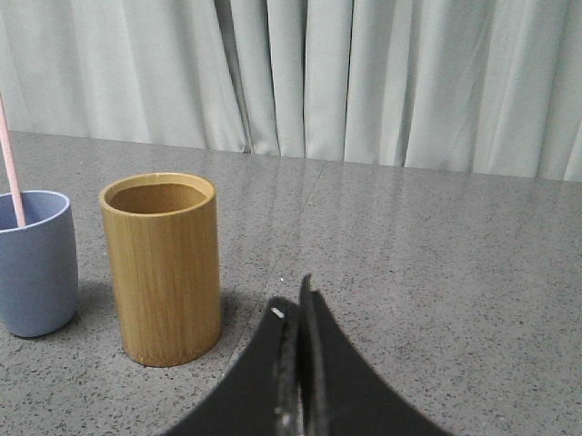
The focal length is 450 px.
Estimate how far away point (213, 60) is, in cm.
79.2
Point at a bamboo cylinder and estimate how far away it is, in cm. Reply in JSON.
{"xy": [158, 299], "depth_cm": 32.0}
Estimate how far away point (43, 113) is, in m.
0.913
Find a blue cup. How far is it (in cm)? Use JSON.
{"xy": [39, 274], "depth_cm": 34.8}
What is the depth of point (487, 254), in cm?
51.6
